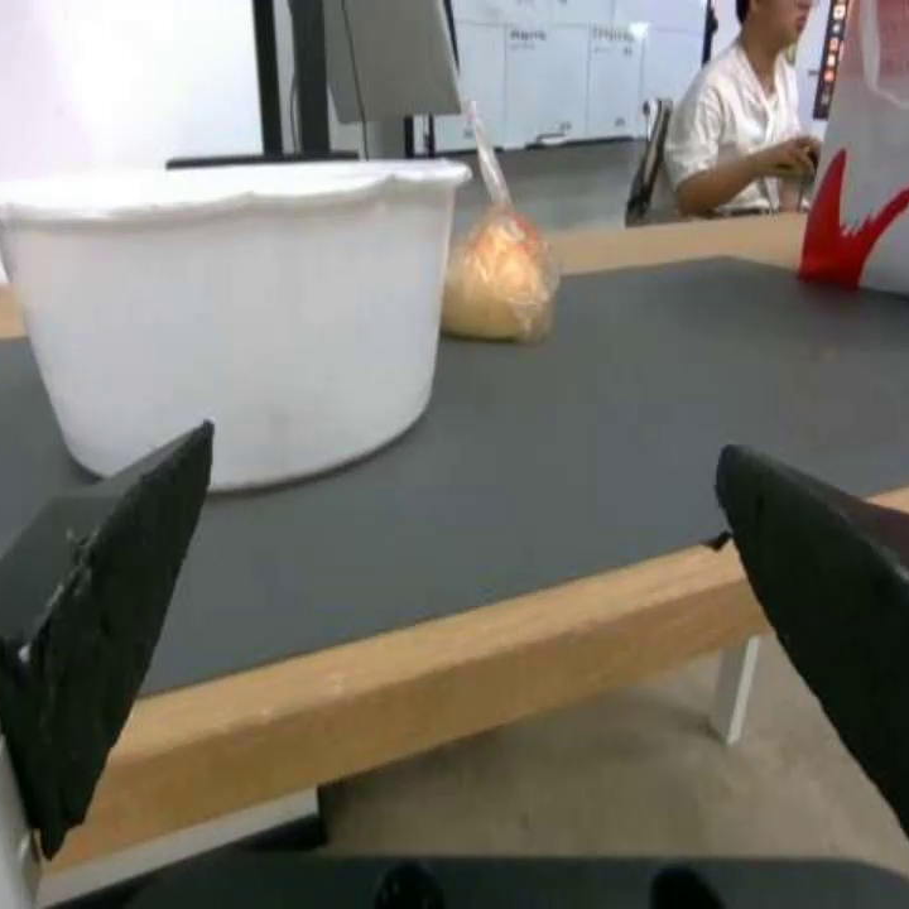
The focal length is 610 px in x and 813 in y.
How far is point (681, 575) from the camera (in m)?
0.229
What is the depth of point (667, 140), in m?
2.104
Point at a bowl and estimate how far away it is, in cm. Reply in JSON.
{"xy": [225, 314], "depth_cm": 23.0}
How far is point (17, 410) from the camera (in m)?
0.354
